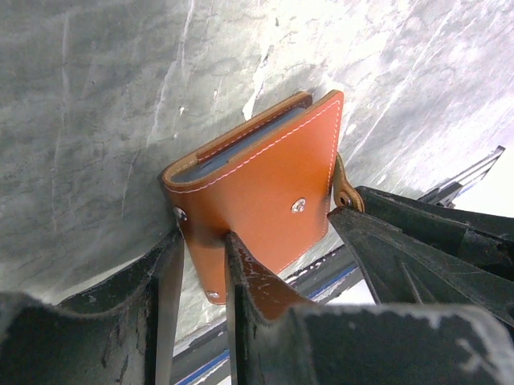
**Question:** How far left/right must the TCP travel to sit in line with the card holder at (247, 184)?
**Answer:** Right 1.8 centimetres.

